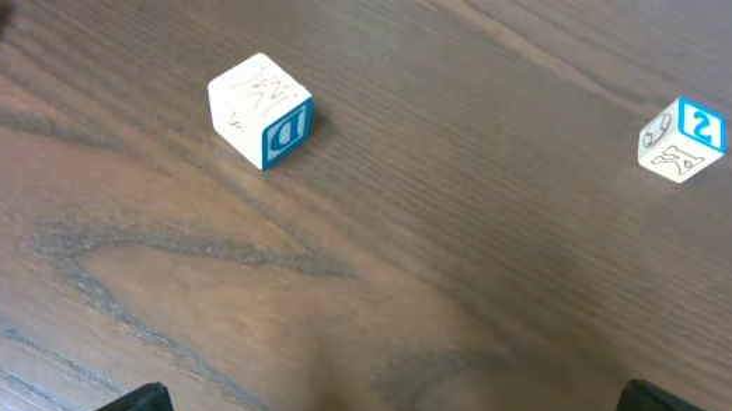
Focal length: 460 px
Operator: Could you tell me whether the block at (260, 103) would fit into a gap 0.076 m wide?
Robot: Yes
